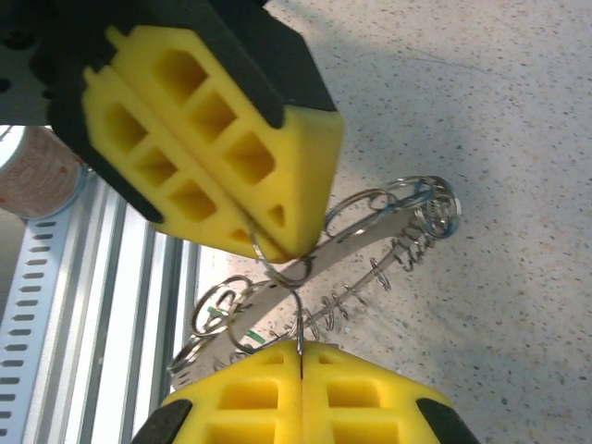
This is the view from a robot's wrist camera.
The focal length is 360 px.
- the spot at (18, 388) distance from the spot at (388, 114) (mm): 348
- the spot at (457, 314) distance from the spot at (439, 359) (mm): 32
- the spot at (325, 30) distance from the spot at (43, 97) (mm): 296
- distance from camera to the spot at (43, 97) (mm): 101
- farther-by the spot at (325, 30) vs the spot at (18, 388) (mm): 80
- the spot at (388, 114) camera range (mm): 297
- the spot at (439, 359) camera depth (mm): 228
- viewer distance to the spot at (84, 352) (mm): 261
